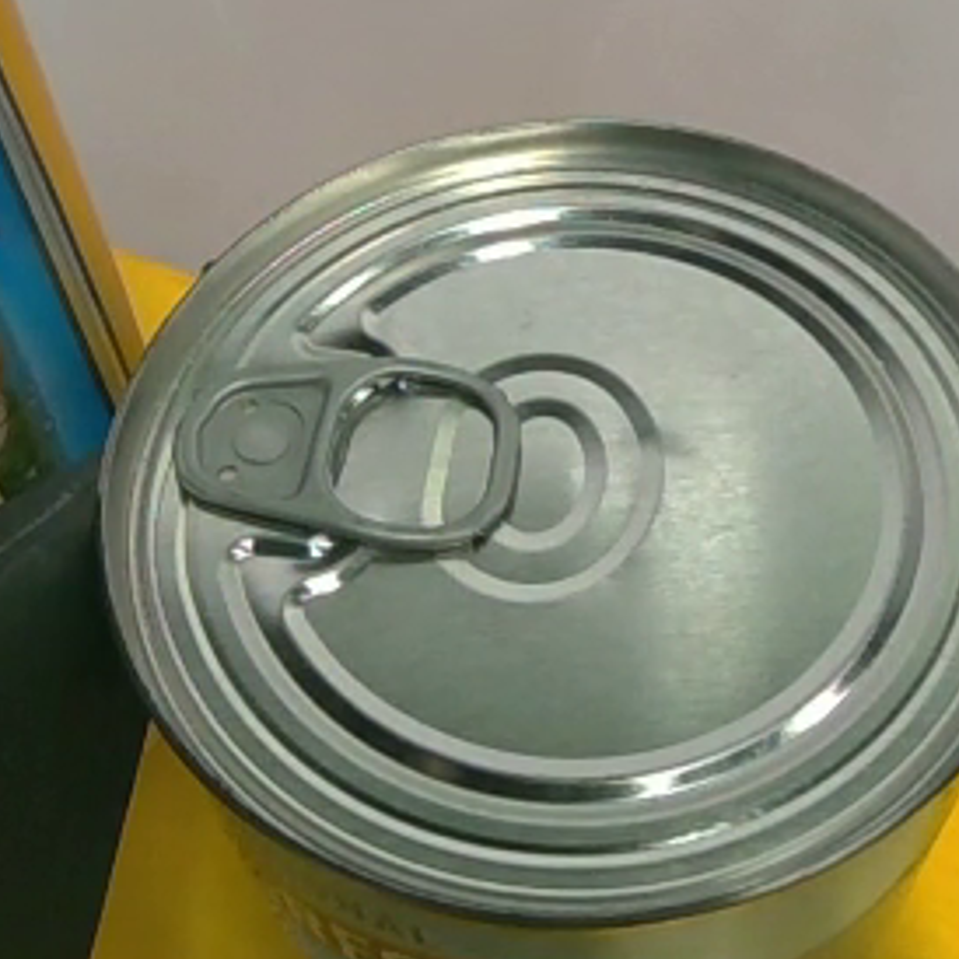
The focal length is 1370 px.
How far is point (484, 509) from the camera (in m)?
0.12
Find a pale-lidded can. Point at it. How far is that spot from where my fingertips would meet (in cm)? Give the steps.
Where the fingertips would meet: pixel (563, 466), depth ≈ 14.9 cm
Pale-lidded can: pixel (579, 495), depth ≈ 12.4 cm
Ahead = object depth - fingertip depth = 12.4 - 14.9 = -2.5 cm
Right of the fingertips ≈ 0.2 cm
Down from the fingertips ≈ 0.0 cm
Distance = √(ahead² + right² + down²) = √((-2.5)² + 0.2² + 0.0²) = 2.5 cm
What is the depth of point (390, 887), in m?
0.10
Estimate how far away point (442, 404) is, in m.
0.13
